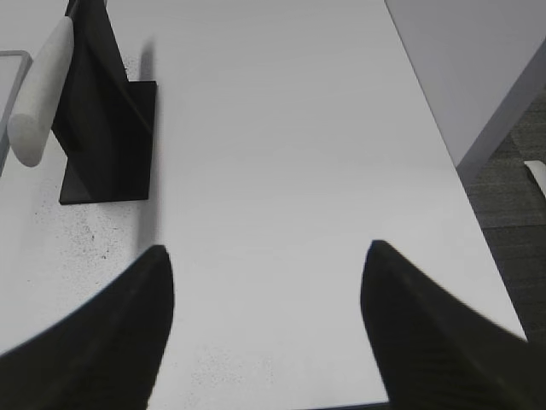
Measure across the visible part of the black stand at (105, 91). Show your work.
Real size ~ 17.1 cm
Opposite edges: (97, 202), (111, 27)
Apparent size = sqrt((111 - 97)**2 + (202 - 27)**2) = 176 px
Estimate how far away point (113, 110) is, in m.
0.39
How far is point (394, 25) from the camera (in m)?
0.55
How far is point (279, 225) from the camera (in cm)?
38.0
